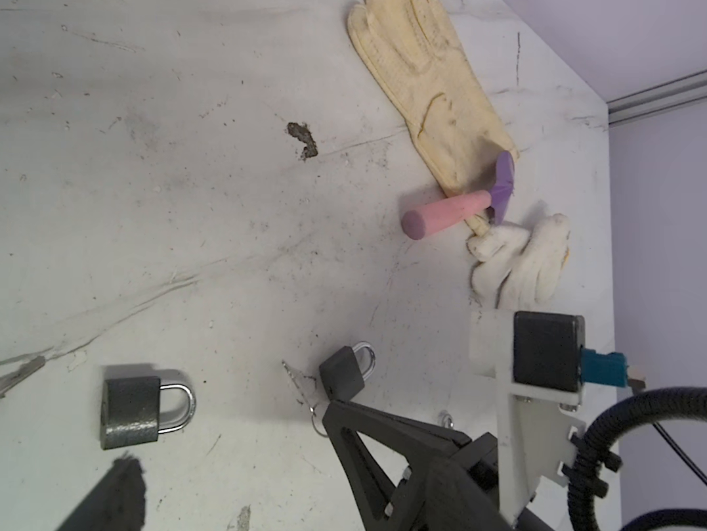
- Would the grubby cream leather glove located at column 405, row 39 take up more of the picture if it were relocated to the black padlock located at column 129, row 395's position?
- Yes
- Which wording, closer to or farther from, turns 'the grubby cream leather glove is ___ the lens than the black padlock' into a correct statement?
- Farther from
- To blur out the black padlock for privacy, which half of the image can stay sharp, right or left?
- Right
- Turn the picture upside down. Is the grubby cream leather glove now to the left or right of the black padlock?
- Left
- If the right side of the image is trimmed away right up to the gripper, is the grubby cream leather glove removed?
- Yes
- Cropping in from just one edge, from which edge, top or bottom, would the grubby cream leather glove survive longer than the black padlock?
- Bottom
